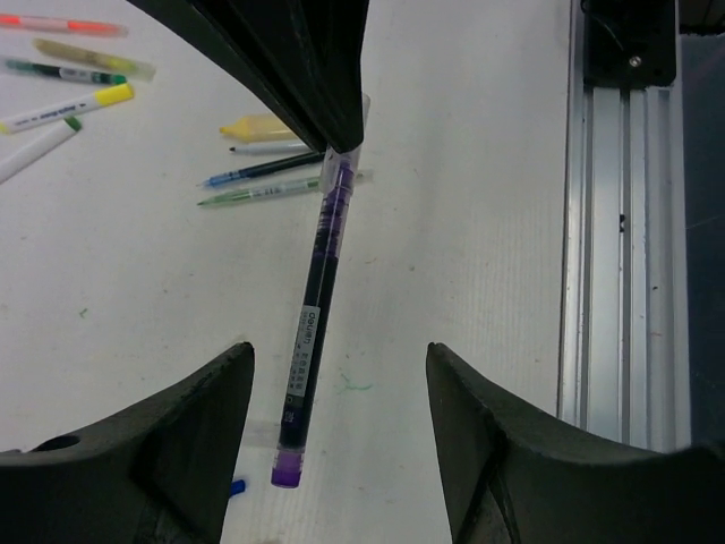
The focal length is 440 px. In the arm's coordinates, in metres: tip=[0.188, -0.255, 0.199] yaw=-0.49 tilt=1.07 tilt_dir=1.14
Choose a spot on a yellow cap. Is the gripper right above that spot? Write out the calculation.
Yellow cap: at (119, 93)
Spot straight below the gripper: (379, 363)
Gap right in the image ~ -0.229 m
Gap up in the image ~ 0.235 m
Image right, in the arm's axes = (cos(yaw), sin(yaw)) = (cos(-0.49), sin(-0.49)) = (0.882, -0.471)
Image up, in the arm's axes = (-sin(yaw), cos(yaw)) = (0.471, 0.882)
Move = gap right * image right + gap up * image up = -0.229 * (0.882, -0.471) + 0.235 * (0.471, 0.882) = (-0.091, 0.315) m
Target = tip + move = (0.188, -0.255) + (-0.091, 0.315) = (0.097, 0.060) m
Distance to move = sqrt((-0.091)**2 + 0.315**2) = 0.328 m
Lined up (within 0.02 m)? 0.328 >= 0.02, so no
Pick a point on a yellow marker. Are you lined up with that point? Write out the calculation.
Yellow marker: at (119, 65)
Spot straight below the gripper: (379, 363)
Gap right in the image ~ -0.234 m
Gap up in the image ~ 0.264 m
Image right, in the arm's axes = (cos(yaw), sin(yaw)) = (cos(-0.49), sin(-0.49)) = (0.882, -0.471)
Image up, in the arm's axes = (-sin(yaw), cos(yaw)) = (0.471, 0.882)
Move = gap right * image right + gap up * image up = -0.234 * (0.882, -0.471) + 0.264 * (0.471, 0.882) = (-0.082, 0.343) m
Target = tip + move = (0.188, -0.255) + (-0.082, 0.343) = (0.106, 0.088) m
Distance to move = sqrt((-0.082)**2 + 0.343**2) = 0.353 m
Lined up (within 0.02 m)? 0.353 >= 0.02, so no
